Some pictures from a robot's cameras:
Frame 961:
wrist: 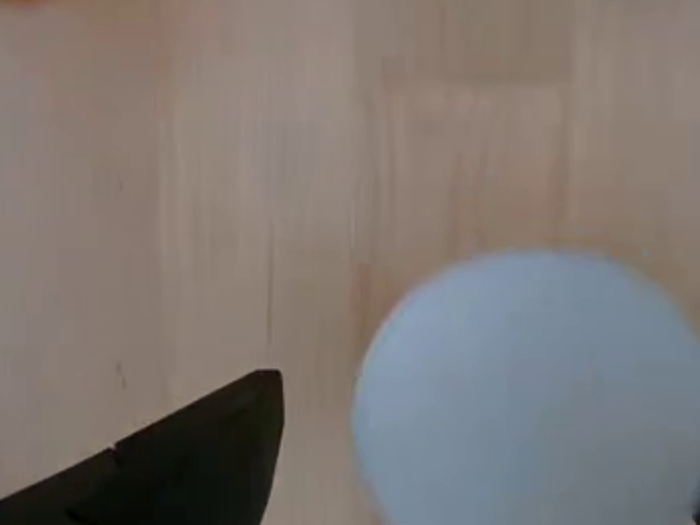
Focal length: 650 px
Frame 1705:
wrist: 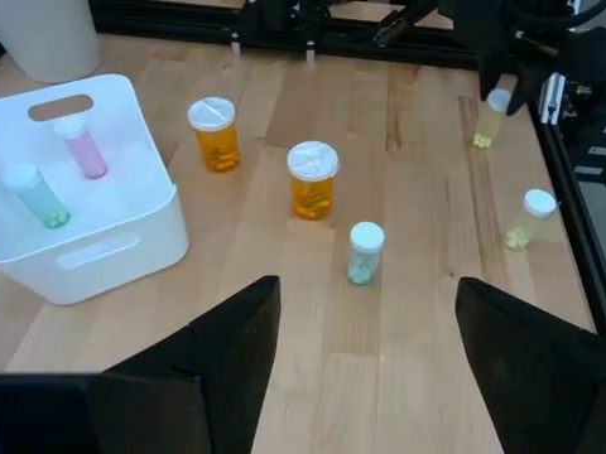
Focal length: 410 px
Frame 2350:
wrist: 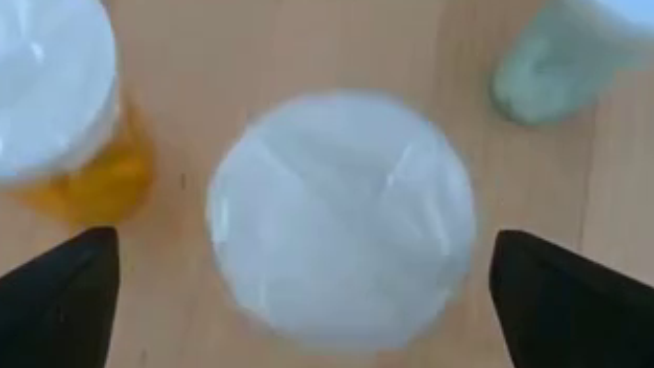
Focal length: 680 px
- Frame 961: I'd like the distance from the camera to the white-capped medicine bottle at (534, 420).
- approximately 7.8 centimetres
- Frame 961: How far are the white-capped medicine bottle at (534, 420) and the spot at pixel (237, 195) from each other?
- approximately 9.7 centimetres
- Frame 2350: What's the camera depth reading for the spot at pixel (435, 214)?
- approximately 11.6 centimetres
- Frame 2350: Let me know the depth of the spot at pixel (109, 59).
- approximately 11.9 centimetres
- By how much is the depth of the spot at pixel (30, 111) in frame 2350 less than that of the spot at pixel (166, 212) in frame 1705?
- 20.7 centimetres
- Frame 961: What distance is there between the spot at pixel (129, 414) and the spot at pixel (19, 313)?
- approximately 3.7 centimetres
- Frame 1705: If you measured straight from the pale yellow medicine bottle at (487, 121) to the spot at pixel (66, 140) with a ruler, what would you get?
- approximately 43.9 centimetres
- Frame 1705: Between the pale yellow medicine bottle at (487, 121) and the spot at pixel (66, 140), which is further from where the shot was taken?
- the pale yellow medicine bottle at (487, 121)
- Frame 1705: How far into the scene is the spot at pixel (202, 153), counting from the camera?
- approximately 43.6 centimetres
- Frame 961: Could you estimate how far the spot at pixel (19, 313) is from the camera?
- approximately 16.9 centimetres
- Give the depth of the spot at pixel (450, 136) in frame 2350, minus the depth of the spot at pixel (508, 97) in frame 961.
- 5.2 centimetres
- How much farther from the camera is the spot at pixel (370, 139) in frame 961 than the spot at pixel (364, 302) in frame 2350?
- 3.6 centimetres
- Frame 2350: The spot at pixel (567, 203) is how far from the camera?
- approximately 19.1 centimetres
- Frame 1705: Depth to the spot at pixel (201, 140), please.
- approximately 41.9 centimetres
